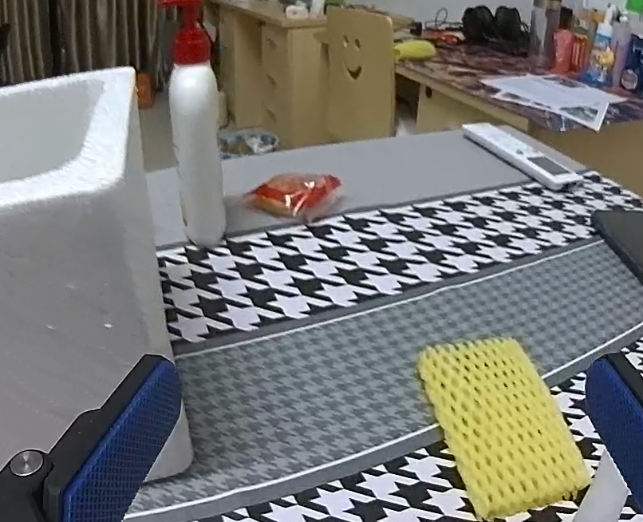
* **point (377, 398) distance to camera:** 277 millimetres
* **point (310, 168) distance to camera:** 537 millimetres
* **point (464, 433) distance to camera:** 239 millimetres
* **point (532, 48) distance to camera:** 1120 millimetres
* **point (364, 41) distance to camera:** 1120 millimetres
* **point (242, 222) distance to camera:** 440 millimetres
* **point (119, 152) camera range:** 160 millimetres
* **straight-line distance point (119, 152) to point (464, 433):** 208 millimetres
